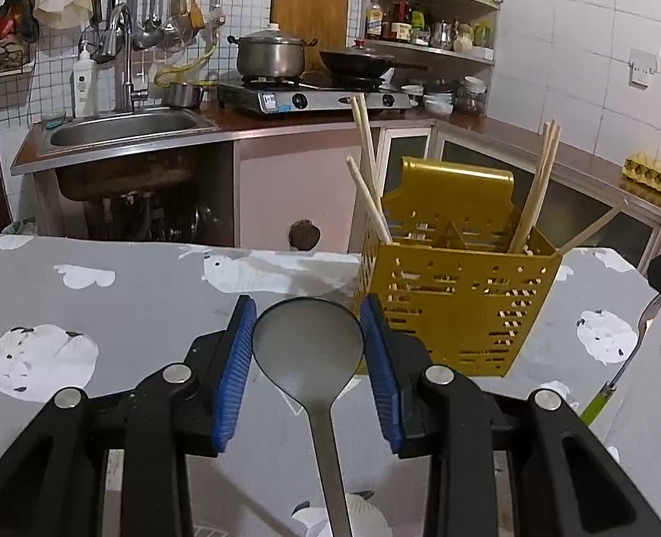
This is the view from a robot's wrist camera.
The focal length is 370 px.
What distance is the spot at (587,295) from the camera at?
42.3 centimeters.
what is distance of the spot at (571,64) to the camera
Around 131.3 centimeters.
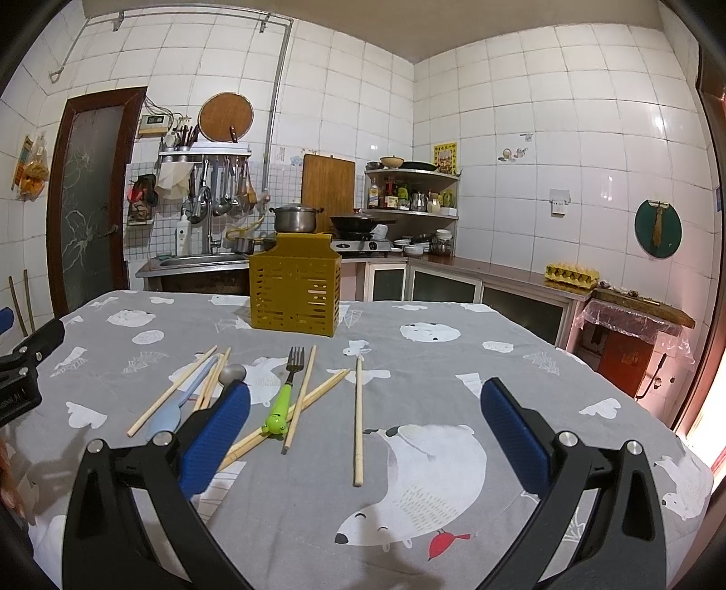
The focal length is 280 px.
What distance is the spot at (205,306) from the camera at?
54.0 centimeters.
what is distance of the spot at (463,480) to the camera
Around 17.8 centimeters.
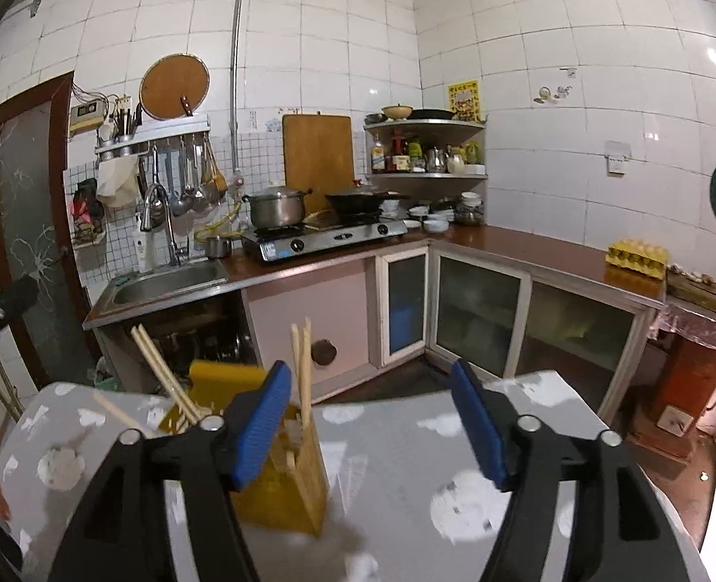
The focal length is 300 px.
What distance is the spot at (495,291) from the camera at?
122.3 centimeters.
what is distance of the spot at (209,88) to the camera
Around 115.2 centimeters.
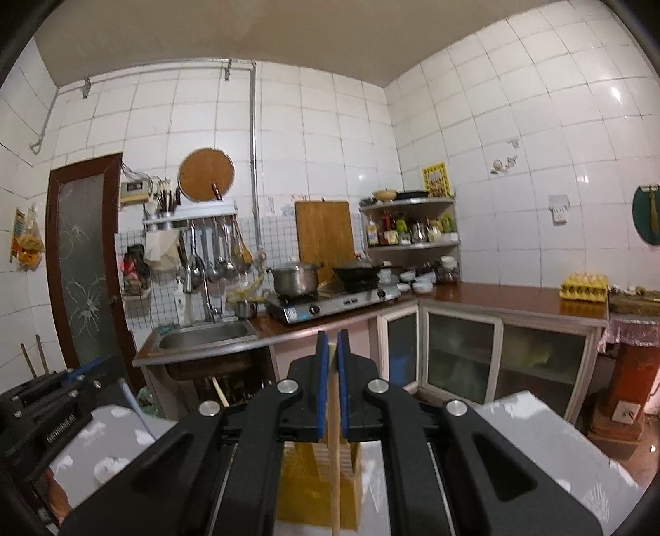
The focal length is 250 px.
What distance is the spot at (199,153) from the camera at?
134.2 centimeters.
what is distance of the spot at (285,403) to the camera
Around 7.1 centimeters.
